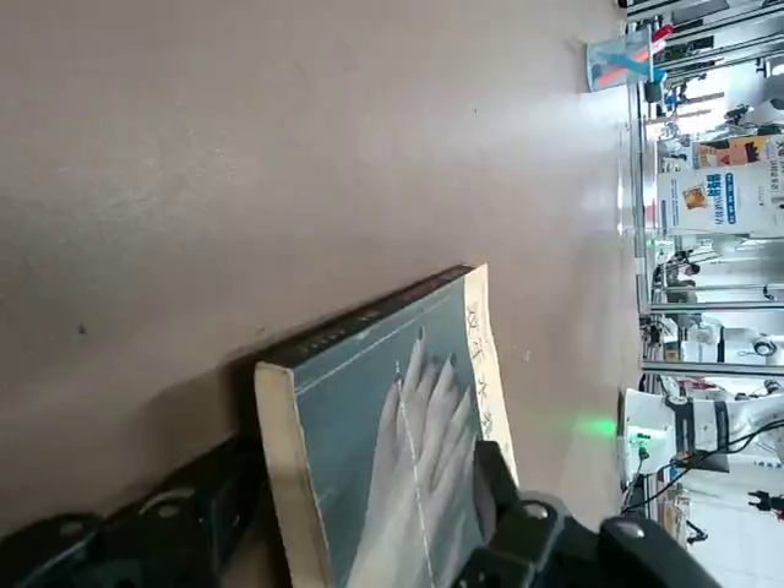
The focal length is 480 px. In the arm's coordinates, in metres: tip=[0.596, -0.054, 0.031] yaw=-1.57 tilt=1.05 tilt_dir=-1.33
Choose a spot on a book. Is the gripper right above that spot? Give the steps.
Book: at (376, 403)
Spot straight below the gripper: (362, 453)
Error right in the image ≈ 0.012 m
Error up in the image ≈ 0.015 m
Image right, in the arm's axes = (cos(yaw), sin(yaw)) = (cos(-1.57), sin(-1.57)) = (0.001, -1.000)
Image up, in the arm's axes = (-sin(yaw), cos(yaw)) = (1.000, 0.001)
Move = error right × image right + error up × image up = 0.012 × (0.001, -1.000) + 0.015 × (1.000, 0.001) = (0.015, -0.012) m
Target = tip + move = (0.596, -0.054) + (0.015, -0.012) = (0.611, -0.066) m
Length of the move = √(0.015² + (-0.012)²) = 0.019 m
Lined up (within 0.02 m)? 0.019 < 0.02, so yes
